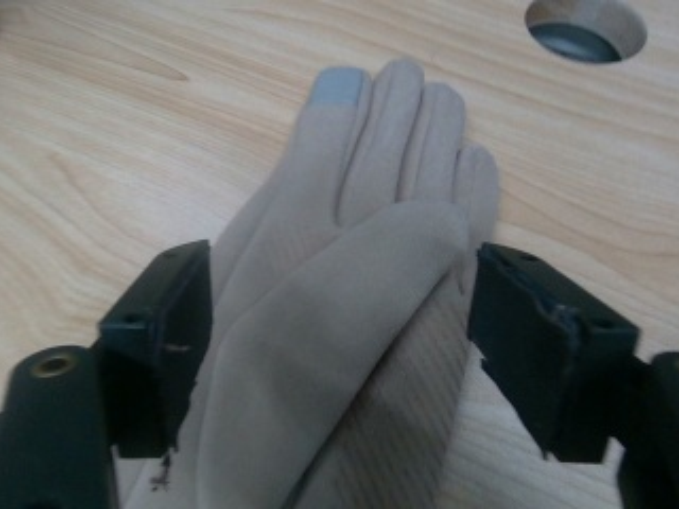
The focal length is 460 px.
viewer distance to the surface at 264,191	6 inches
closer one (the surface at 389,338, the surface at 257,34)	the surface at 389,338
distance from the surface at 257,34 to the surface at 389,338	6 inches
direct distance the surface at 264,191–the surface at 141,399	4 inches
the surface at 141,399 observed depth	3 inches
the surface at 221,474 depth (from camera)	4 inches
